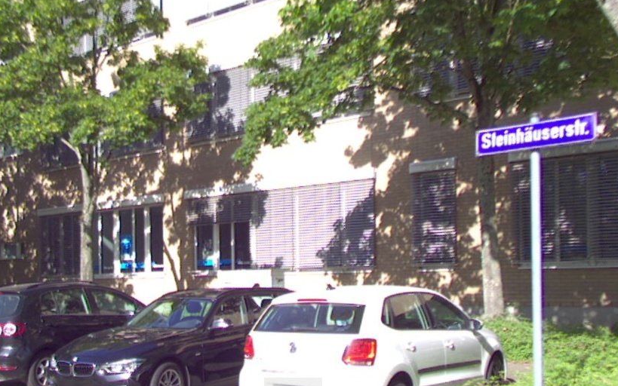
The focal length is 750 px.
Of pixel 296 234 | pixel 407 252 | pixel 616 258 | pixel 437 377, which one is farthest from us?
pixel 296 234

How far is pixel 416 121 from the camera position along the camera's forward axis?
19538mm

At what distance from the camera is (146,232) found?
80.6 feet

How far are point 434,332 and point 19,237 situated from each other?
23.8m

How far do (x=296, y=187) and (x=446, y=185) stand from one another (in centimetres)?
423

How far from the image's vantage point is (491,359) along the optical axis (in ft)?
29.1

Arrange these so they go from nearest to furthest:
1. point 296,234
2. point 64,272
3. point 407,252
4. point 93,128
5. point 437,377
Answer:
point 437,377, point 93,128, point 407,252, point 296,234, point 64,272

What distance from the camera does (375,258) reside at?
779 inches

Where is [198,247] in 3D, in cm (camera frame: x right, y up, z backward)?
(-349, -164, -2346)

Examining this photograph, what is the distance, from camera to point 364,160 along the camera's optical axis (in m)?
20.2

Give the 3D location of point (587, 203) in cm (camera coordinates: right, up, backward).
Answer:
(596, -27, -1767)

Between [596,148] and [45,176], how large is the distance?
62.1 feet

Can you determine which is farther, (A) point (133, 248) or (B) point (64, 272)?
(B) point (64, 272)

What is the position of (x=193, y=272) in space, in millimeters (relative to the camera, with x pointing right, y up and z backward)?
(-3613, -2397, -23254)

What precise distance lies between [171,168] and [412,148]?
816cm

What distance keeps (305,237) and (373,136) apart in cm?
315

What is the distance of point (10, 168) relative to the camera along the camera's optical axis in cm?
2877

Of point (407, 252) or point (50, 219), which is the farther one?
point (50, 219)

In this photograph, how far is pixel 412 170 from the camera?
19.3m

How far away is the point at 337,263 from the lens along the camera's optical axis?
66.7ft

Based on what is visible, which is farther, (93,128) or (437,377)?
(93,128)

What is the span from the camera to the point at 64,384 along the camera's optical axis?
8.79m

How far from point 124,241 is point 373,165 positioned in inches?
378
